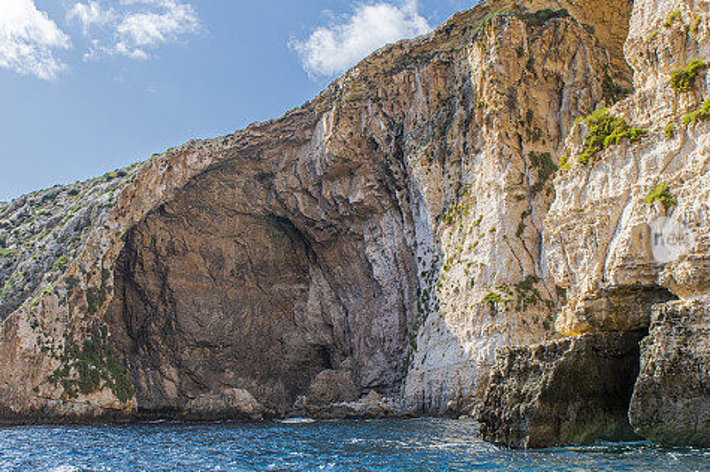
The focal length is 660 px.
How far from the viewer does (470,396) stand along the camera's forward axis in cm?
4287

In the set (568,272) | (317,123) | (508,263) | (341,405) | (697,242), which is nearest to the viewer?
(697,242)

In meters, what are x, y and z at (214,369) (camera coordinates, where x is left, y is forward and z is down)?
(13.78, 65.92, 13.17)

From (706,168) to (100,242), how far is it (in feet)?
164

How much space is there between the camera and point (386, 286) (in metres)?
61.1

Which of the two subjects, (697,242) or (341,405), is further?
(341,405)

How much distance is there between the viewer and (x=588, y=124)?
30.0 metres

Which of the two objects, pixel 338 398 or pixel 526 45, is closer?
pixel 526 45

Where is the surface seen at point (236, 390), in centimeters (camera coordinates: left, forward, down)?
(1024, 5822, 1347)

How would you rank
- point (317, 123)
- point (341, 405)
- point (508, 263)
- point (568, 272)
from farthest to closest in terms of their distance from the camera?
point (317, 123), point (341, 405), point (508, 263), point (568, 272)

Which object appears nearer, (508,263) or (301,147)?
(508,263)

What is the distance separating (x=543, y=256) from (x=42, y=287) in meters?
41.2

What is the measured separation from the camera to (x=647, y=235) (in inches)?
943

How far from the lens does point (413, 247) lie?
58323 millimetres

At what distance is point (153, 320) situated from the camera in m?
64.9

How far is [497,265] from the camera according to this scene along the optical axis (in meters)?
44.7

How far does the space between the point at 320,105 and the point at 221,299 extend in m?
21.6

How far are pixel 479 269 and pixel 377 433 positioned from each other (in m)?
16.9

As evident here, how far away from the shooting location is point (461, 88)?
2158 inches

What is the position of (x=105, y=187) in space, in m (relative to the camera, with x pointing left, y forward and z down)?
(24.44, 66.30, -4.77)

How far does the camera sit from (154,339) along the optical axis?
211 feet

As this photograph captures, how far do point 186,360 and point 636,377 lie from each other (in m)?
49.5

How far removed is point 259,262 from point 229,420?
18109 millimetres
